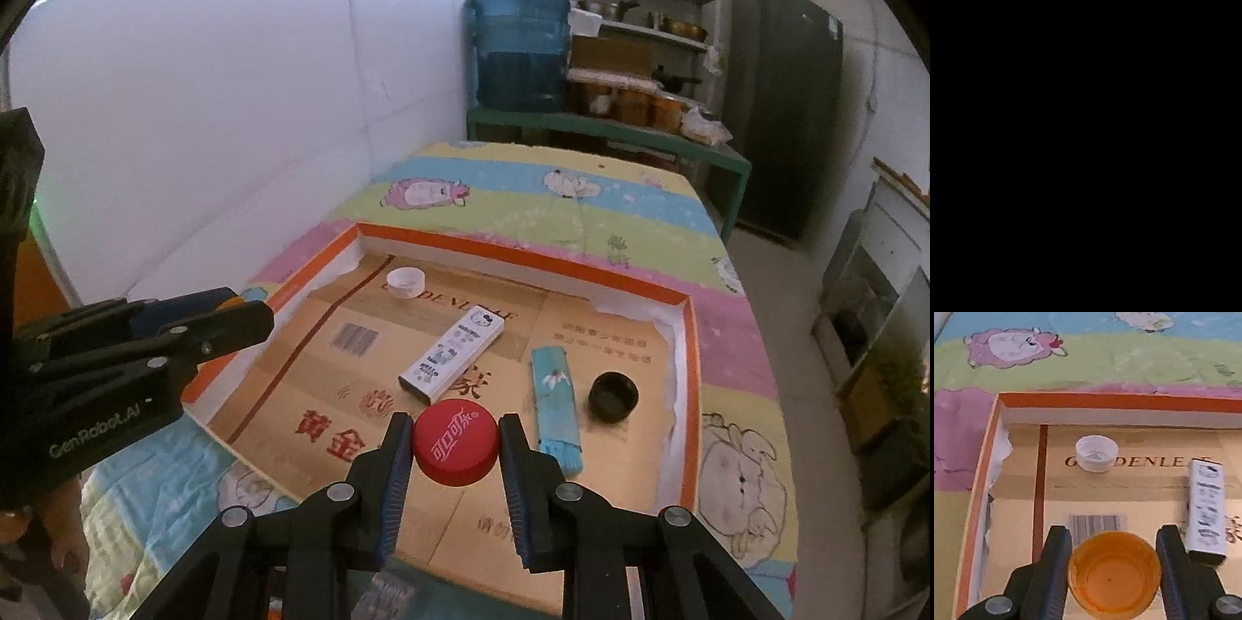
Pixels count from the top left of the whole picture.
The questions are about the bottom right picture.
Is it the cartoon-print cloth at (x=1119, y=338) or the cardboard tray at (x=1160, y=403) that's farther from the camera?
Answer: cartoon-print cloth
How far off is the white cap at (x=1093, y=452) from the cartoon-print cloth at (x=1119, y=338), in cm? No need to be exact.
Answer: 23
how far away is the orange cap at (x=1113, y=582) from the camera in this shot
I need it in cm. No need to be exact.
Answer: 12
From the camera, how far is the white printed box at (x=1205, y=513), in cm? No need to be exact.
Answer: 22
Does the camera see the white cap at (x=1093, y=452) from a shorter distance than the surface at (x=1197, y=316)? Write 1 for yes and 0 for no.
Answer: 1
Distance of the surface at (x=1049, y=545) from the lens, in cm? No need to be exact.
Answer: 11
